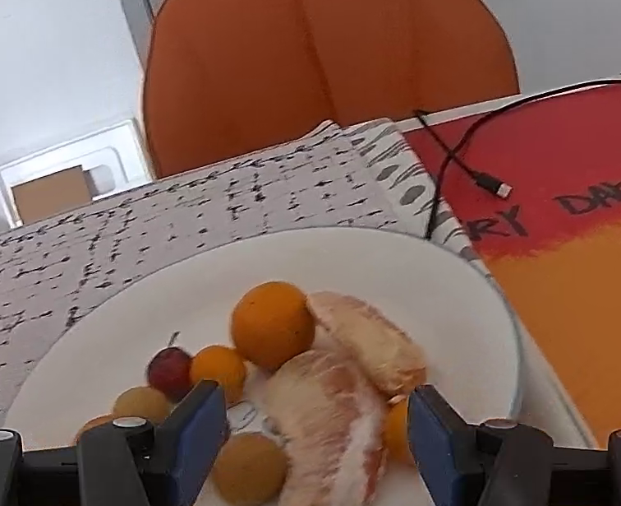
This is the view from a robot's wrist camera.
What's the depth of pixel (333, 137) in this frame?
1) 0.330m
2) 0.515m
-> 2)
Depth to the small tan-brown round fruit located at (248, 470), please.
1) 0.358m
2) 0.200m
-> 2)
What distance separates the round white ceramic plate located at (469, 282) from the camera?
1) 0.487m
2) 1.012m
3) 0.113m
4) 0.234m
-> 4)
